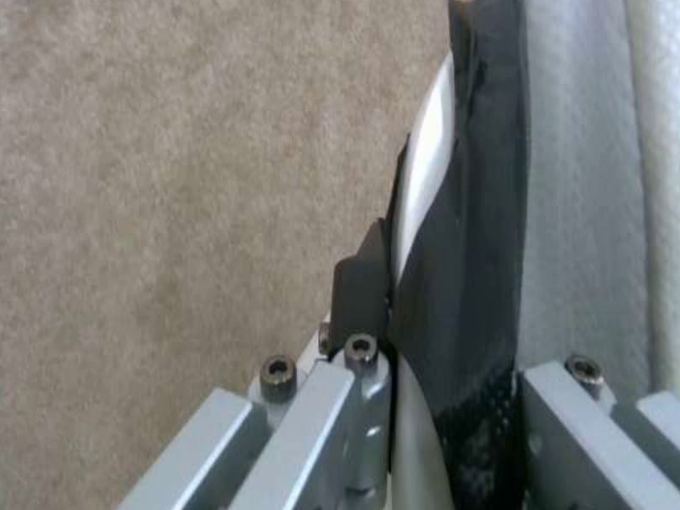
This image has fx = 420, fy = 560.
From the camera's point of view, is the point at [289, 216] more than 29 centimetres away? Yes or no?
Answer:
Yes
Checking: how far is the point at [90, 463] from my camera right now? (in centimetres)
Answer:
Approximately 34.2 centimetres
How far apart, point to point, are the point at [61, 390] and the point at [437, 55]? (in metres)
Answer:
Approximately 0.594 metres
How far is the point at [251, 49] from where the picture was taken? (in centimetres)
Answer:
Approximately 51.4 centimetres
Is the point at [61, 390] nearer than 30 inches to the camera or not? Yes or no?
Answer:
Yes
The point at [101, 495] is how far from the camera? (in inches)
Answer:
Approximately 13.4 inches
